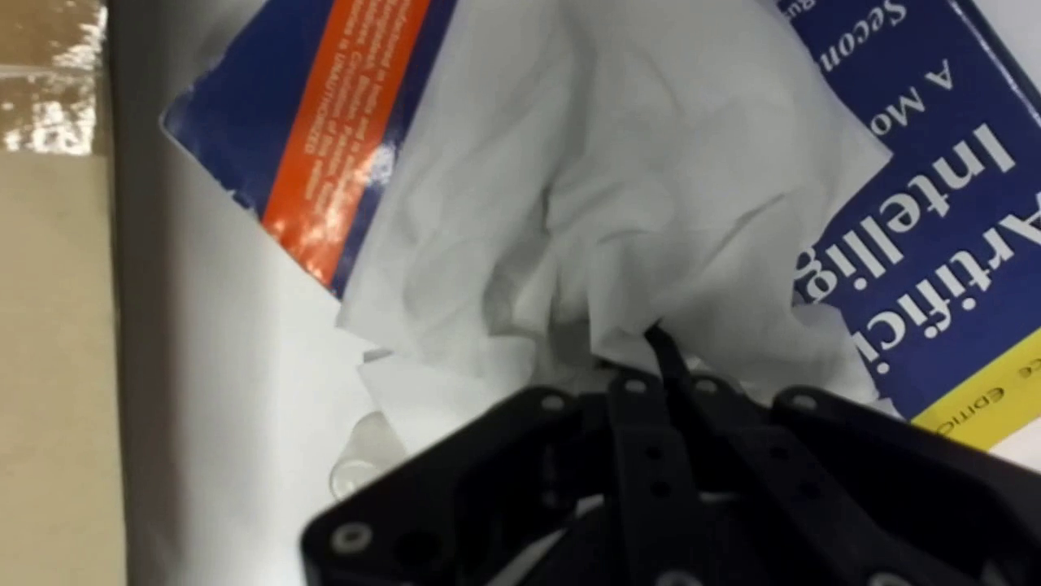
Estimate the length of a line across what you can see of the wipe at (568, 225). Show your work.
True span ≈ 11.7 cm
Opposite edges: (373, 225), (824, 225)
Span in pixels = 824 - 373 = 451 px
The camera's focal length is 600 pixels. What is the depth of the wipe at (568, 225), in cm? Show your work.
Depth = focal length * true span / span in pixels = 600 * 11.7 / 451 = 15.6 cm
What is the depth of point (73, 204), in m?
0.15
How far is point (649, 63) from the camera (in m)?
0.15
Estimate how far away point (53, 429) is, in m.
0.16
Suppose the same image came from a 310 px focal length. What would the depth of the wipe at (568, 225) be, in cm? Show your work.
Depth = focal length * true span / span in pixels = 310 * 11.7 / 451 = 8.0 cm
